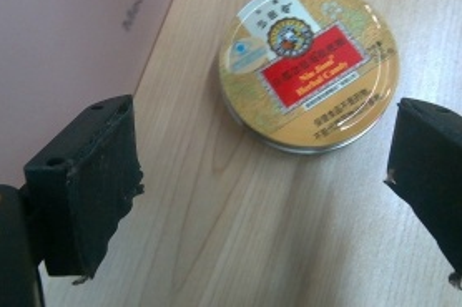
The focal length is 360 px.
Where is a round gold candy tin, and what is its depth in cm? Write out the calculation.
Position in the image: (309, 62)
Endpoints: (239, 13), (377, 119)
Size in pixels = sqrt((377 - 239)**2 + (119 - 13)**2) = 174 px
True size ~ 7.0 cm
Distance from the camera = focal length * true size / size in pixels = 360 * 7.0 / 174 = 14.5 cm
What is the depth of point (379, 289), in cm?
14.0
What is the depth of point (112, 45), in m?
0.136
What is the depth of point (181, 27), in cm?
18.0
